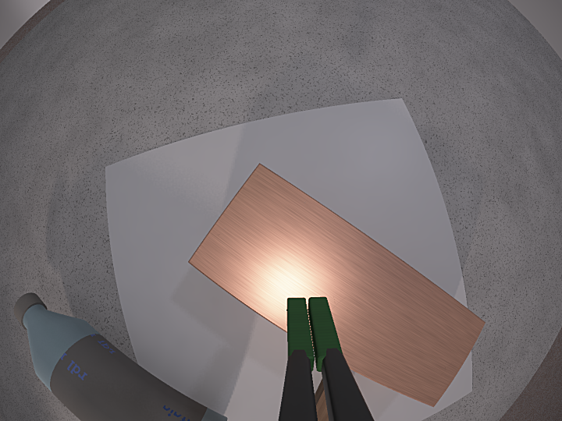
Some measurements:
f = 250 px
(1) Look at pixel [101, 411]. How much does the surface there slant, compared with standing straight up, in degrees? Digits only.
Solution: 69
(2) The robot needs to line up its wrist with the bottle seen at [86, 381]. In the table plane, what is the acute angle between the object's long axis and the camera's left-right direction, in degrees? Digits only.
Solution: 27
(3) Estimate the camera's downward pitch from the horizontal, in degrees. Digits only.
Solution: 79
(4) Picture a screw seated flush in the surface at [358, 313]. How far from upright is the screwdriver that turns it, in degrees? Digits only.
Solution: 0
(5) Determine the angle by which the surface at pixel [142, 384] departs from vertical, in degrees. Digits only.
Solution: 8
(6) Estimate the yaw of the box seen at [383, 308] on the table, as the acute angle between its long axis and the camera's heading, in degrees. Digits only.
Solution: 58
